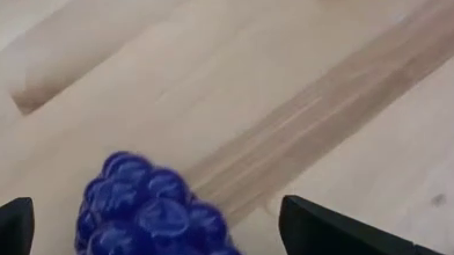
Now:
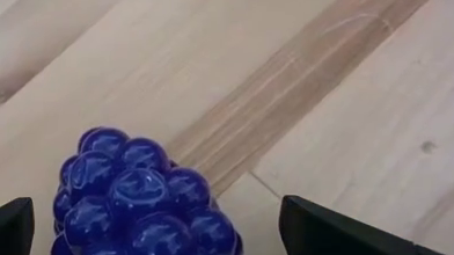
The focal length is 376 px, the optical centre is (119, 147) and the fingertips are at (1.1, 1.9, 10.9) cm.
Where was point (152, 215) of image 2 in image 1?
[174, 246]
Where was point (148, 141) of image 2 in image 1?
[173, 173]
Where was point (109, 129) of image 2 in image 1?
[135, 156]
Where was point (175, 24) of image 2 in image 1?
[203, 55]
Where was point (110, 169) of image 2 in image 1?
[135, 196]
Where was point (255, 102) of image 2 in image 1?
[276, 138]
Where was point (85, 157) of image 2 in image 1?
[112, 182]
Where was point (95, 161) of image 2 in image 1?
[121, 187]
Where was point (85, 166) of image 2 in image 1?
[111, 191]
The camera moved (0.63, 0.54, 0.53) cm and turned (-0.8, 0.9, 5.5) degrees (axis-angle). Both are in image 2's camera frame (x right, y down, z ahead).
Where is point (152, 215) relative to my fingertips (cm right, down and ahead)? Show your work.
Match in image 1: (174, 246)
Lens distortion: small
Corrected for the turn = (174, 246) rotated by (0.8, -0.9, -5.5) degrees = (177, 235)
Disparity in x = 177 − 152 = 25 px
Pixels from centre = 177 − 119 = 58 px
Depth = (focal length × move right − pixels from centre × move ahead) ÷ disparity = (376 × 0.63 − 58 × 0.53) ÷ 25 = (236.88 − 30.74) ÷ 25 = 206.14 ÷ 25 = 8.2 cm
Right of the camera = (x − centre x) × depth ÷ focal length = (152 − 119) × 8.2 ÷ 376 = 0.7 cm
Down from the camera = (y − centre y) × depth ÷ focal length = (215 − 147) × 8.2 ÷ 376 = 1.5 cm
Offset = (right, down, depth) − fingertips = (0.7, 1.5, 8.2) − (1.1, 1.9, 10.9) = (-0.4, -0.4, -2.7) cm
Between the fingers? maybe
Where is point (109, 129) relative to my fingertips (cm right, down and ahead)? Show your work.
Match in image 1: (135, 156)
Lens distortion: small
Corrected for the turn = (135, 156) rotated by (0.8, -0.9, -5.5) degrees = (130, 149)
Disparity in x = 130 − 109 = 21 px
Pixels from centre = 130 − 119 = 11 px
Depth = (focal length × move right − pixels from centre × move ahead) ÷ disparity = (376 × 0.63 − 11 × 0.53) ÷ 21 = (236.88 − 5.83) ÷ 21 = 231.05 ÷ 21 = 11.0 cm
Right of the camera = (x − centre x) × depth ÷ focal length = (109 − 119) × 11.0 ÷ 376 = -0.3 cm
Down from the camera = (y − centre y) × depth ÷ focal length = (129 − 147) × 11.0 ÷ 376 = -0.5 cm
Offset = (right, down, depth) − fingertips = (-0.3, -0.5, 11.0) − (1.1, 1.9, 10.9) = (-1.4, -2.4, 0.1) cm
Between the fingers? no
